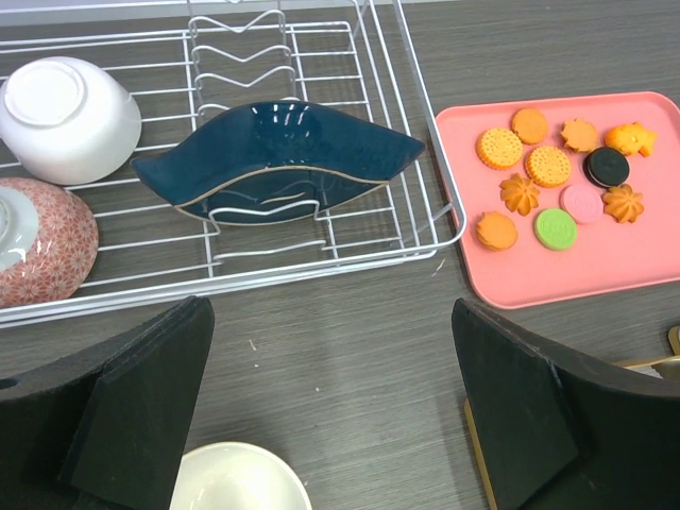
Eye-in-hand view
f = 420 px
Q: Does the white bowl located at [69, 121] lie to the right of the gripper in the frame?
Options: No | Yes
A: No
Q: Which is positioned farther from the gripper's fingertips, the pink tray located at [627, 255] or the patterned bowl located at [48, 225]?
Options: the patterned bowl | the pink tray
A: the pink tray
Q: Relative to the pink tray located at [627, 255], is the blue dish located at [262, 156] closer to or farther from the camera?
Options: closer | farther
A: closer
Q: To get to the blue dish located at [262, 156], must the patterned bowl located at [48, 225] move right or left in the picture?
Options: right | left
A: right
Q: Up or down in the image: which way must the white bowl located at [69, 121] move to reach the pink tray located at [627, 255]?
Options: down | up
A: down
